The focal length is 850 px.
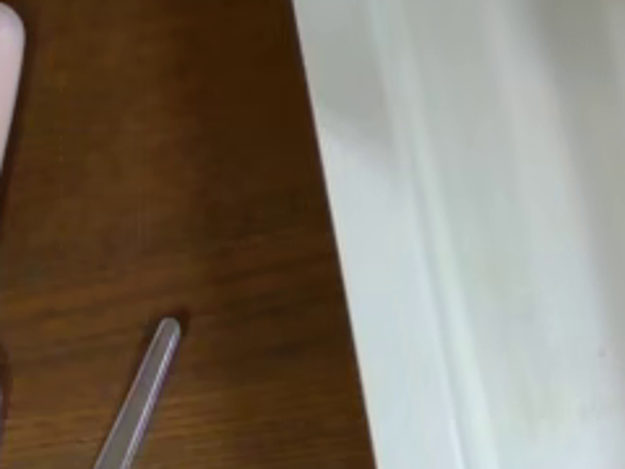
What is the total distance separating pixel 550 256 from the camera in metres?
0.22

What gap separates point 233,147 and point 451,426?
99 mm

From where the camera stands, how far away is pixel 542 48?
0.23 m

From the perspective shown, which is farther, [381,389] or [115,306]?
[115,306]

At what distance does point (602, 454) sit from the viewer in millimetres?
217

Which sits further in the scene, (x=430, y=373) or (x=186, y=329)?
(x=186, y=329)

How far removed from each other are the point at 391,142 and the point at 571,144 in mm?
66

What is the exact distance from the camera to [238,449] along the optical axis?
224 millimetres

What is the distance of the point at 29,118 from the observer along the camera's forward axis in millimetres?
237

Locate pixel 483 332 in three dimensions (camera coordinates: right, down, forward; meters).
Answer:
(0.043, 0.025, 0.221)

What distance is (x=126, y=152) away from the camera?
0.23 m

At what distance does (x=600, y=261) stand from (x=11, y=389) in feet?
0.53

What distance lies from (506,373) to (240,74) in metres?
0.11

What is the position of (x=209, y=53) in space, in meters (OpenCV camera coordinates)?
(-0.029, -0.051, 0.235)

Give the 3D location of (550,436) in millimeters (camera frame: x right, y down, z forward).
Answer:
(59, 50, 218)

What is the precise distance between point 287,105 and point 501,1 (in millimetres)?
63

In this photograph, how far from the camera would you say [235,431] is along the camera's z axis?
0.23 metres

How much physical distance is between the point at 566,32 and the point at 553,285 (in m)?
0.07

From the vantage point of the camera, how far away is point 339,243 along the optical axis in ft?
0.59

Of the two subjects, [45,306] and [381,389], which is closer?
[381,389]

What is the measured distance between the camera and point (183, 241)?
0.756 ft
